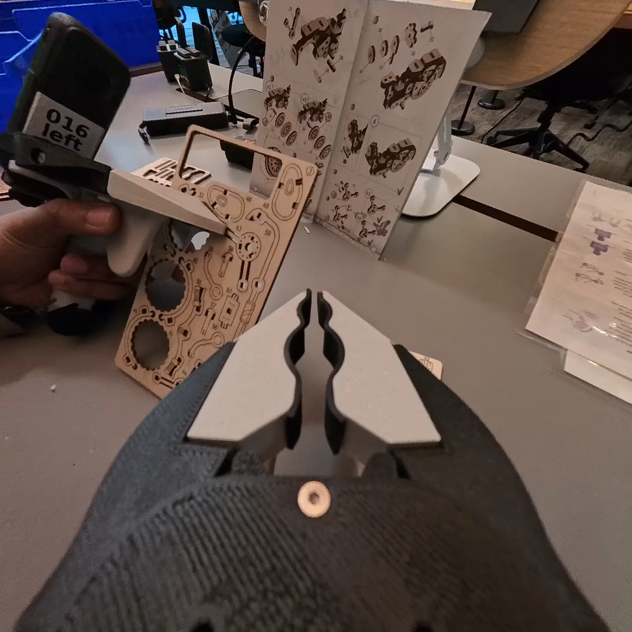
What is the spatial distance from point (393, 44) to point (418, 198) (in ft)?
0.49

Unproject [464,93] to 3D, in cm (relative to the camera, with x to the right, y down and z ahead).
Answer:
(144.1, -215.4, 256.5)

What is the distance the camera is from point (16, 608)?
0.394 ft

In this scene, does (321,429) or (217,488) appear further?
(321,429)

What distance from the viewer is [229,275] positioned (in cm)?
15.3

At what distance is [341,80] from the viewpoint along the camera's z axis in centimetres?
21.4

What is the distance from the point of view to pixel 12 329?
0.20 meters

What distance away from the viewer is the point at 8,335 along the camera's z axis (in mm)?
205

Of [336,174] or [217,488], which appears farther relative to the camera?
[336,174]

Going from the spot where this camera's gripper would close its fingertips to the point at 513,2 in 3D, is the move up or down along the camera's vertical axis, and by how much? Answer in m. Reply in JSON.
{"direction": "up", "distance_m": 0.173}

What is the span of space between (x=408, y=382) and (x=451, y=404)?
12mm

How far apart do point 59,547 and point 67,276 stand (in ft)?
0.52

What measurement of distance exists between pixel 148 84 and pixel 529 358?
0.86 metres

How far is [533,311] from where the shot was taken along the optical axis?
216 millimetres

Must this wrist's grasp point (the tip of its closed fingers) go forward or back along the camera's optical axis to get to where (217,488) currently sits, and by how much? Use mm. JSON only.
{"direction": "back", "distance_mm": 102}

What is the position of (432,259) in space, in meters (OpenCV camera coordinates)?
(0.112, -0.054, 0.255)

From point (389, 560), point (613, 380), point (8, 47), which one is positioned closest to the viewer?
point (389, 560)

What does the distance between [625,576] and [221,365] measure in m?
0.21

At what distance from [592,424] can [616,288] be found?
0.464 feet

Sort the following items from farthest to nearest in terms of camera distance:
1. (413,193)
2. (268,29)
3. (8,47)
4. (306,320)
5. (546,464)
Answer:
(8,47) → (413,193) → (268,29) → (546,464) → (306,320)

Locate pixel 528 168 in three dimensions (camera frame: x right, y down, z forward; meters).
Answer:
(0.286, -0.199, 0.358)

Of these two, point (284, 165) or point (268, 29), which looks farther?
point (268, 29)

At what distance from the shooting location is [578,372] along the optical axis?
0.18 metres

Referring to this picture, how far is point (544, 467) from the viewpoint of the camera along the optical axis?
15.1cm

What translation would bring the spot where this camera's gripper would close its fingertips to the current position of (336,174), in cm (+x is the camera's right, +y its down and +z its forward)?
(2.0, -12.1, 10.1)

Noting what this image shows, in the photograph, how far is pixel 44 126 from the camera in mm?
182

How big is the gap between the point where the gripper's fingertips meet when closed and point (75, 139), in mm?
218
